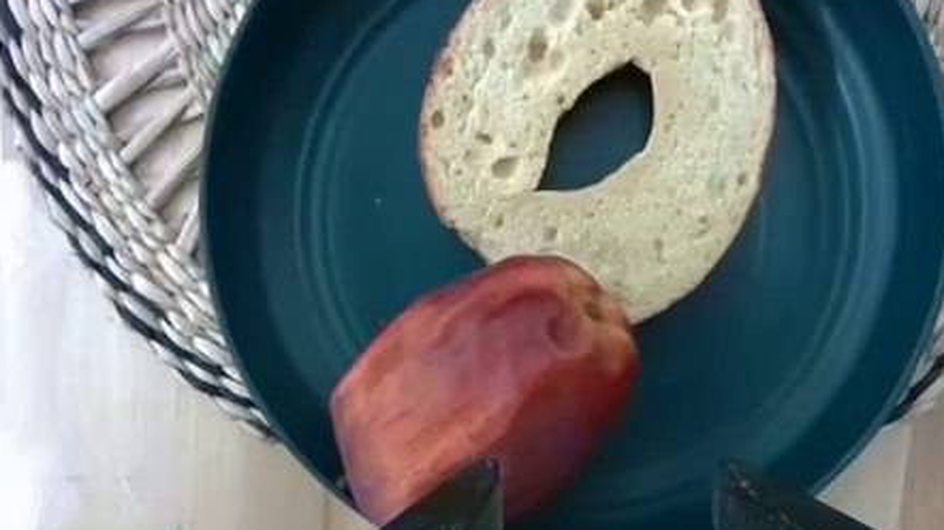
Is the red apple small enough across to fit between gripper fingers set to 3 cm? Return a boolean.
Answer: false
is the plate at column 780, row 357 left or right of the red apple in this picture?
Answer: right
